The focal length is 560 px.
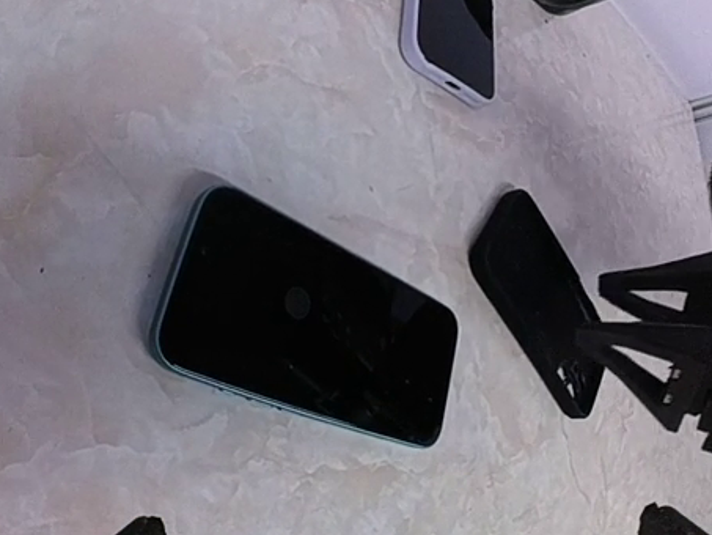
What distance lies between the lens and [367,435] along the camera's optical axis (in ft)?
0.762

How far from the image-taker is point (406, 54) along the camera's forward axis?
294 millimetres

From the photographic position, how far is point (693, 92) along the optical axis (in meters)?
0.773

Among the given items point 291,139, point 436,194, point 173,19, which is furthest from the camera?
point 436,194

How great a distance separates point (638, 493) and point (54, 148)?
0.487 metres

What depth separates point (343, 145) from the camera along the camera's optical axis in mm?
257

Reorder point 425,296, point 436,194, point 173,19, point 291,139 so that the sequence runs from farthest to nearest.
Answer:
point 436,194
point 425,296
point 291,139
point 173,19

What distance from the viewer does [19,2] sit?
16.4 cm

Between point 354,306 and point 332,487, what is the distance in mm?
77

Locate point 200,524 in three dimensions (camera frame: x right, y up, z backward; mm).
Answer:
(-57, -92, -181)

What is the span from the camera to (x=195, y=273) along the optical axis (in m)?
0.189

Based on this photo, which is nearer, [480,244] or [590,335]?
[590,335]

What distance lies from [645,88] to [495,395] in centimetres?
49.9

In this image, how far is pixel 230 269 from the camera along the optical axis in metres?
0.198

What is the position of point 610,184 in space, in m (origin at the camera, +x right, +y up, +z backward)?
(0.227, 0.075, -0.459)

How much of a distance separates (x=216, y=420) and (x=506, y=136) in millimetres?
262

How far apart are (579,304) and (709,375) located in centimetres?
13.7

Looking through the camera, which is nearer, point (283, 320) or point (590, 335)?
point (283, 320)

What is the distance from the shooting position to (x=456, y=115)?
1.048ft

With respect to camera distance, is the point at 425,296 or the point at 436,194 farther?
the point at 436,194

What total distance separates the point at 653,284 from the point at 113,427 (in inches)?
10.86

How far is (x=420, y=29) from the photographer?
0.294 metres

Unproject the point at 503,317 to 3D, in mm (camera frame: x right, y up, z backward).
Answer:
(85, -29, -314)
